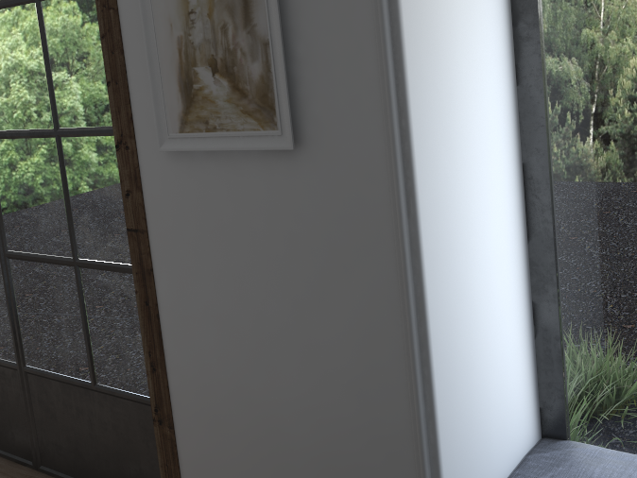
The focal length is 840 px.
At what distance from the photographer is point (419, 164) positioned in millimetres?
1775

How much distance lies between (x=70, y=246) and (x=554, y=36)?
5.31 feet

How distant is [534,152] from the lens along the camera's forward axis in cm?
221

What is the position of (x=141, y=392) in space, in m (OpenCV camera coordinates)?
(-0.56, 0.49, 2.68)

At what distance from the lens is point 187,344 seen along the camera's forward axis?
228cm

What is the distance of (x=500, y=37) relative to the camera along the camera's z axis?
209 centimetres

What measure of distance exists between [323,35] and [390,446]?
94 cm

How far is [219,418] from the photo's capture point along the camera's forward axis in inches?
89.8

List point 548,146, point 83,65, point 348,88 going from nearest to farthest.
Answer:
1. point 348,88
2. point 548,146
3. point 83,65

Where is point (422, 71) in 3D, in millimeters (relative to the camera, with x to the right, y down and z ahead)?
(221, -356, 1769)

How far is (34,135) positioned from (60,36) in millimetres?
366

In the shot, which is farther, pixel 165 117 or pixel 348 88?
pixel 165 117

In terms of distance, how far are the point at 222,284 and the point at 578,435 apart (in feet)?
3.43

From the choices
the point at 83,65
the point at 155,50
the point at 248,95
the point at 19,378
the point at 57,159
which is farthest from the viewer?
the point at 19,378

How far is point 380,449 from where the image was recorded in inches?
78.4

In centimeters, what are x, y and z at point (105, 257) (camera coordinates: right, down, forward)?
(-67, 6, 262)

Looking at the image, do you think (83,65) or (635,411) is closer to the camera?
(635,411)

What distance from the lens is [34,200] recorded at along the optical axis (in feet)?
9.07

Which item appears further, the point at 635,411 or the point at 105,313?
the point at 105,313

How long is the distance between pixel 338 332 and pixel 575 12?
0.97 metres

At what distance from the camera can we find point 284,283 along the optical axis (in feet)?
6.66

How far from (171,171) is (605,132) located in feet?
3.58

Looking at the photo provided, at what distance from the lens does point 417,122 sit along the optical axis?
69.3 inches
